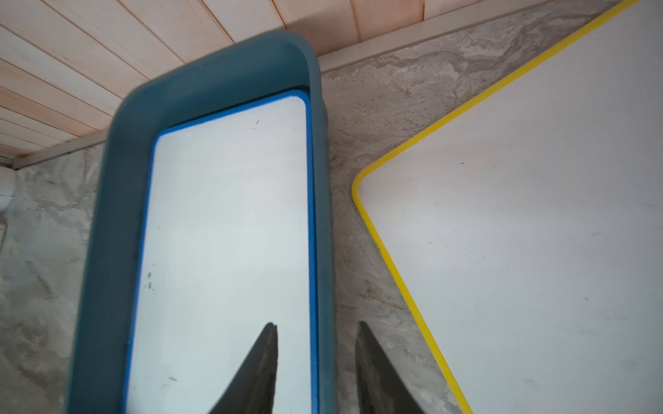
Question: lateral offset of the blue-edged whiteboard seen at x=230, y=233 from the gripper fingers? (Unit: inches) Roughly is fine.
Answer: 3 inches to the left

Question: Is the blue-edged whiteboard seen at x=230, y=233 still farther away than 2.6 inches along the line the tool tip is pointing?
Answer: yes

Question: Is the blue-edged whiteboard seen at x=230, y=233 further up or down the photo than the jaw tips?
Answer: up

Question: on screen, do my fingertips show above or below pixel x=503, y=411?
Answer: above

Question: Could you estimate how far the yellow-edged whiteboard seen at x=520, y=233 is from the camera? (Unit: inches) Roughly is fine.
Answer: 6 inches

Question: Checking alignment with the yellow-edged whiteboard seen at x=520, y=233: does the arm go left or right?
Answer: right

